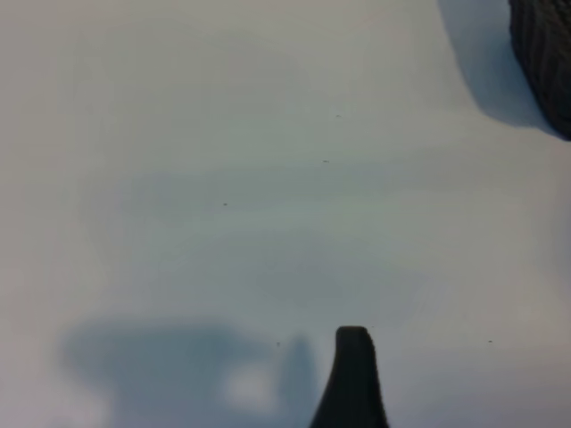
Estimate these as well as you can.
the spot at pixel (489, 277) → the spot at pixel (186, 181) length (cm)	26.5
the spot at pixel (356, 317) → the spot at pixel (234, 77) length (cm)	26.8
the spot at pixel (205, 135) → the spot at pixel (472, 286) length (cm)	26.6
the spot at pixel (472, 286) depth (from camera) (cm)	36.1
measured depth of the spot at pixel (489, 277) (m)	0.364
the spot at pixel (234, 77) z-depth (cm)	46.9
